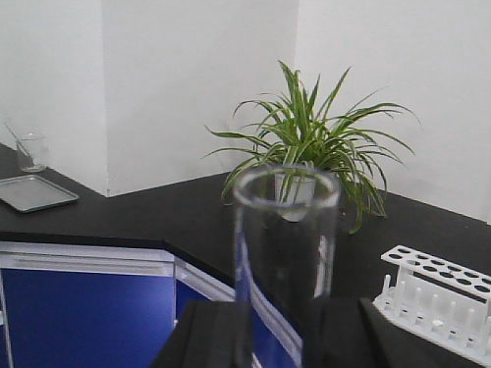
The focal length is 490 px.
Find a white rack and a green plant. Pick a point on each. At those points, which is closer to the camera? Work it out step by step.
White rack: at (453, 319), depth: about 78.7 cm
Green plant: at (298, 131), depth: about 118.4 cm
Depths: 78.7 < 118.4
Closer to the camera: white rack
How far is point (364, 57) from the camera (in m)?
1.448
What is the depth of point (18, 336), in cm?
112.7
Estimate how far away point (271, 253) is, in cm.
10.3
